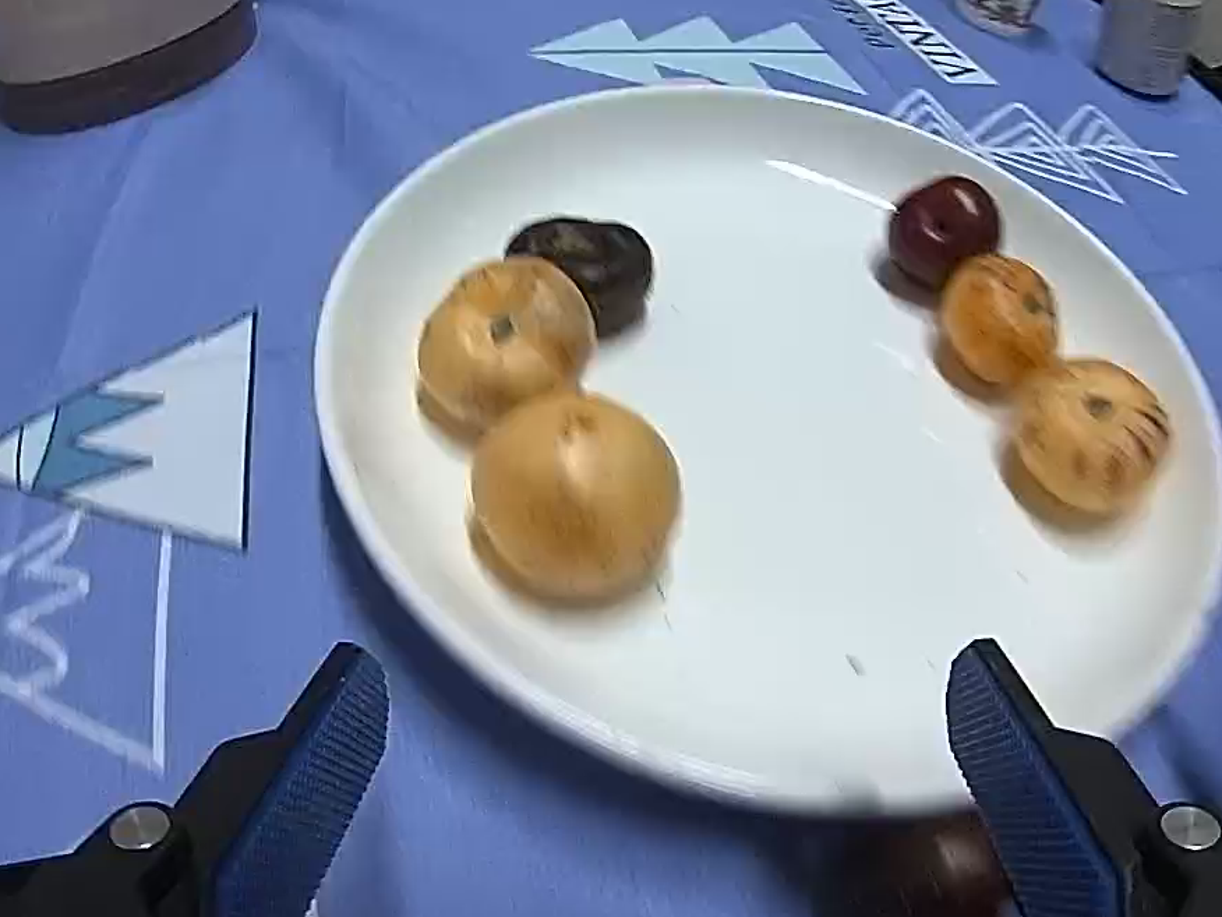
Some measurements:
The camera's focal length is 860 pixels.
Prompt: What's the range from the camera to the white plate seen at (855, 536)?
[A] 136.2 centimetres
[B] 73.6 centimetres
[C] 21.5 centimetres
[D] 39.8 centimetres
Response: C

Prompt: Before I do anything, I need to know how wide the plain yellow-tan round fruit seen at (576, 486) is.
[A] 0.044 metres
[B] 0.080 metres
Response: A

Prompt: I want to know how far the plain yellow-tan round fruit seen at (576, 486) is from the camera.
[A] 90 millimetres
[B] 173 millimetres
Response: B

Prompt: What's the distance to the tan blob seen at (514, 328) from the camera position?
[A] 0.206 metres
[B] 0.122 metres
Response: A

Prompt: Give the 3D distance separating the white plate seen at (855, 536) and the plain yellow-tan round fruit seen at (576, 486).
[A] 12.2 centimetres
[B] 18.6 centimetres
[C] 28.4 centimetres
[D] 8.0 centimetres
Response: D

